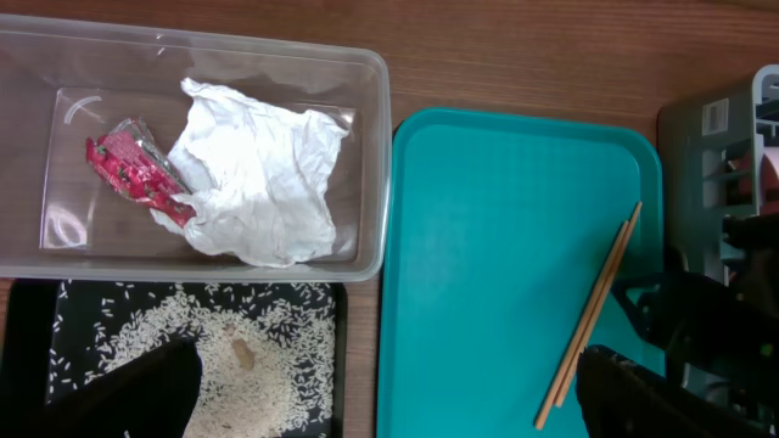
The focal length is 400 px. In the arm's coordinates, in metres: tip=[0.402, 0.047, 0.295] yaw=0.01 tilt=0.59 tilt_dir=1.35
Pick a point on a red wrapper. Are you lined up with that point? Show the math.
Red wrapper: pixel (125, 158)
Spot straight below the gripper: (343, 290)
Gap right in the image ≈ -0.194 m
Gap up in the image ≈ 0.114 m
Image right, in the arm's axes = (cos(yaw), sin(yaw)) = (cos(0.01), sin(0.01)) = (1.000, 0.010)
Image up, in the arm's axes = (-sin(yaw), cos(yaw)) = (-0.010, 1.000)
Move = gap right × image right + gap up × image up = -0.194 × (1.000, 0.010) + 0.114 × (-0.010, 1.000) = (-0.195, 0.112) m
New position = tip + move = (0.402, 0.047) + (-0.195, 0.112) = (0.207, 0.159) m
Length of the move = √((-0.195)² + 0.112²) = 0.225 m
Lined up (within 0.02 m)? 0.225 ≥ 0.02, so no
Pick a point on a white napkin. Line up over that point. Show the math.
White napkin: pixel (252, 156)
Spot straight below the gripper: (343, 290)
Gap right in the image ≈ -0.090 m
Gap up in the image ≈ 0.126 m
Image right, in the arm's axes = (cos(yaw), sin(yaw)) = (cos(0.01), sin(0.01)) = (1.000, 0.010)
Image up, in the arm's axes = (-sin(yaw), cos(yaw)) = (-0.010, 1.000)
Move = gap right × image right + gap up × image up = -0.090 × (1.000, 0.010) + 0.126 × (-0.010, 1.000) = (-0.091, 0.125) m
New position = tip + move = (0.402, 0.047) + (-0.091, 0.125) = (0.311, 0.172) m
Length of the move = √((-0.091)² + 0.125²) = 0.155 m
Lined up already (within 0.02 m)? 0.155 ≥ 0.02, so no
